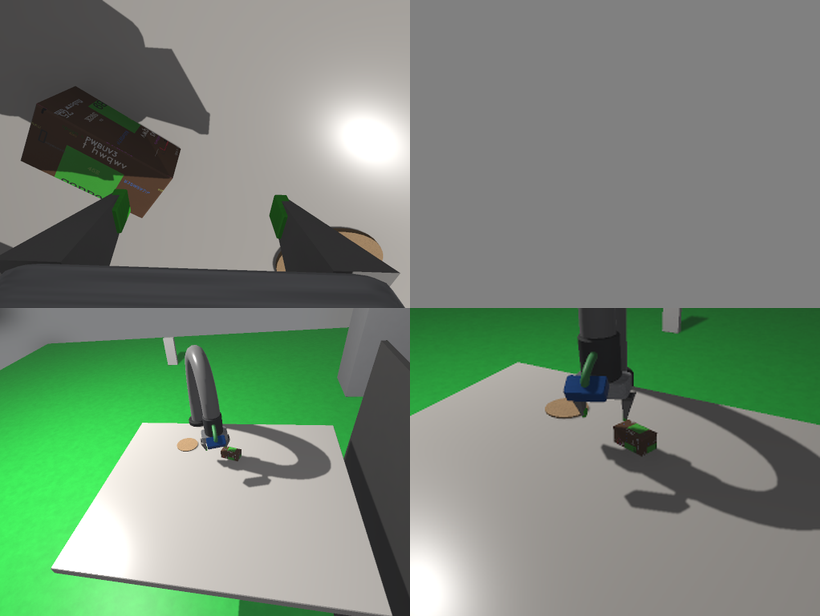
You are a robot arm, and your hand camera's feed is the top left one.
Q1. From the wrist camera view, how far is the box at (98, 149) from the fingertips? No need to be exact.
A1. roughly 6 centimetres

